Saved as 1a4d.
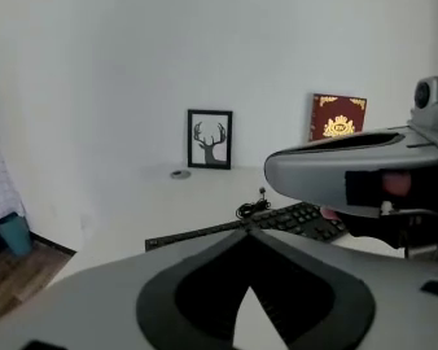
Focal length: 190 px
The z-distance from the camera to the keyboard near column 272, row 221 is 392 mm.
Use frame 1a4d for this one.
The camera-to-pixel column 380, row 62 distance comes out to 448 mm.
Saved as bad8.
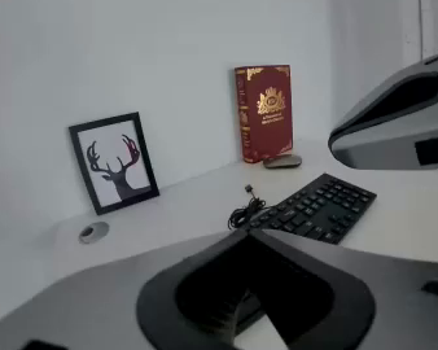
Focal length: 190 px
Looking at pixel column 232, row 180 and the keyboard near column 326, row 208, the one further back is pixel column 232, row 180.
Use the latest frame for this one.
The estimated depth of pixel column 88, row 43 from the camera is 302 mm.
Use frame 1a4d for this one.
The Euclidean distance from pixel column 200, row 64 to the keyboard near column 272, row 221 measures 501 mm.
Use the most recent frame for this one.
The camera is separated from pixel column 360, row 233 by 265 mm.
